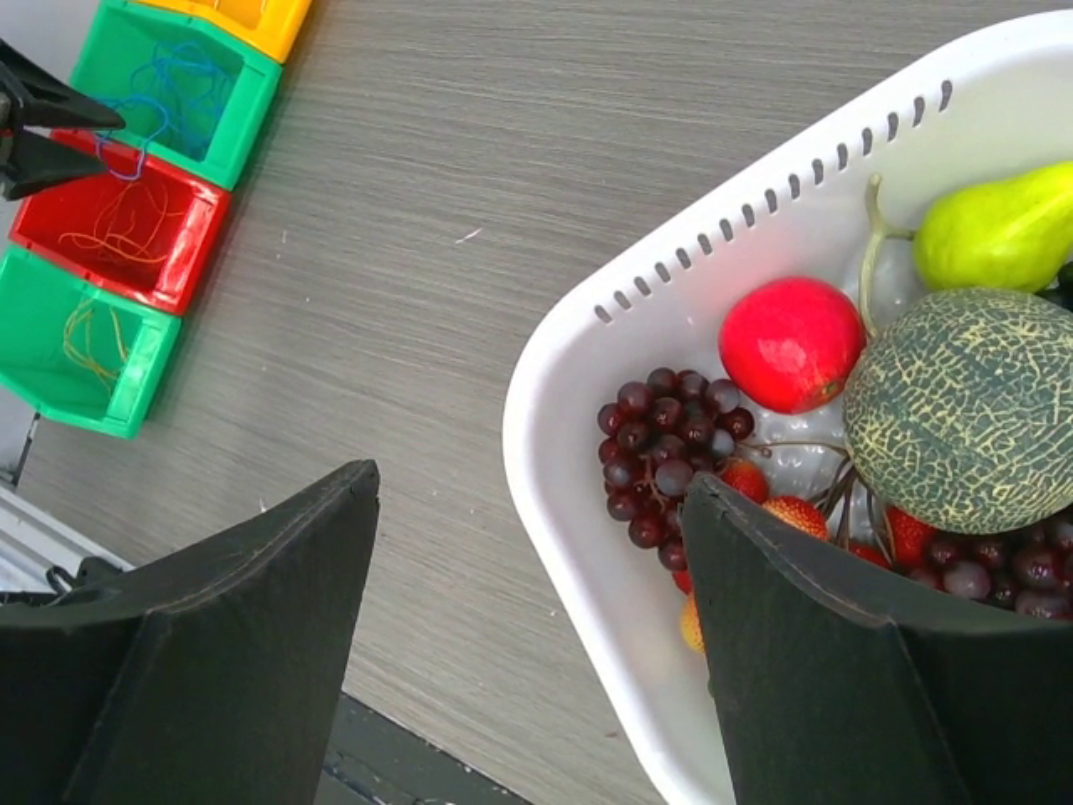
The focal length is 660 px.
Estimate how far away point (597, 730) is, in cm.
44.2
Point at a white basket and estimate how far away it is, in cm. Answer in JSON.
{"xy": [981, 109], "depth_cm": 29.3}
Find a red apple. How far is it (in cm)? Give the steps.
Pixel: (792, 339)
Opposite edges: (758, 403), (821, 282)
Size in the image = sqrt((821 - 758)^2 + (403 - 282)^2) = 136 px
Actual size: about 7.5 cm
Distance from the camera = focal length * actual size / size in the image = 660 * 7.5 / 136 = 36.4 cm
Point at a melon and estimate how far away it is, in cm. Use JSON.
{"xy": [959, 393], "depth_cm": 28.2}
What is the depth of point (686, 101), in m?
0.470
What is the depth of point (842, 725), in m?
0.072
